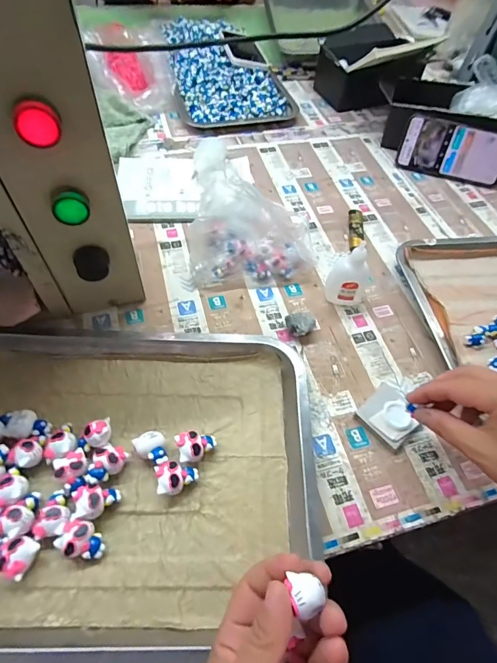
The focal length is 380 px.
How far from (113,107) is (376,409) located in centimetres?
60.8

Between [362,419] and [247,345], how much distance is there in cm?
13.6

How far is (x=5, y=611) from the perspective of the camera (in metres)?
0.269

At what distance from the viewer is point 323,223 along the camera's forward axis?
21.19 inches

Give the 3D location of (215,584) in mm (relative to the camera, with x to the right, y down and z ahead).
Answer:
(-25, 193, 286)

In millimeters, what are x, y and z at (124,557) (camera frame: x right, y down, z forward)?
(-96, 176, 293)

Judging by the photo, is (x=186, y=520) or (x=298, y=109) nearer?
(x=186, y=520)

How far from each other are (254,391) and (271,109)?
0.519m

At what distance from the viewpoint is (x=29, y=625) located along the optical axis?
0.262 meters

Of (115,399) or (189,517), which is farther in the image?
(115,399)

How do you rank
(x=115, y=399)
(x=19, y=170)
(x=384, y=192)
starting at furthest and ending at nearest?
(x=384, y=192), (x=115, y=399), (x=19, y=170)

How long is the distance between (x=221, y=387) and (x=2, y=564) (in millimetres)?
216

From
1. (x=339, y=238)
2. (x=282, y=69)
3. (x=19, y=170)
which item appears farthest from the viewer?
(x=282, y=69)

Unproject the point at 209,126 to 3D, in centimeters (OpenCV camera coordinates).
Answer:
(-6.5, -34.7, 63.5)

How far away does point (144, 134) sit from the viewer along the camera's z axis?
617mm

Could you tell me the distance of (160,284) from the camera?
0.451 meters

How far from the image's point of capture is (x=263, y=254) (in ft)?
1.528

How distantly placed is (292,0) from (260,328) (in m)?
0.937

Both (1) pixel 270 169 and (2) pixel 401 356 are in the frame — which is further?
(1) pixel 270 169

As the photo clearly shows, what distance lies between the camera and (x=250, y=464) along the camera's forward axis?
336mm

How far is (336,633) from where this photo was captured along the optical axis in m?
0.201

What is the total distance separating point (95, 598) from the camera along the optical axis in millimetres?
275

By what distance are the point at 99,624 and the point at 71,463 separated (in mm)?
115
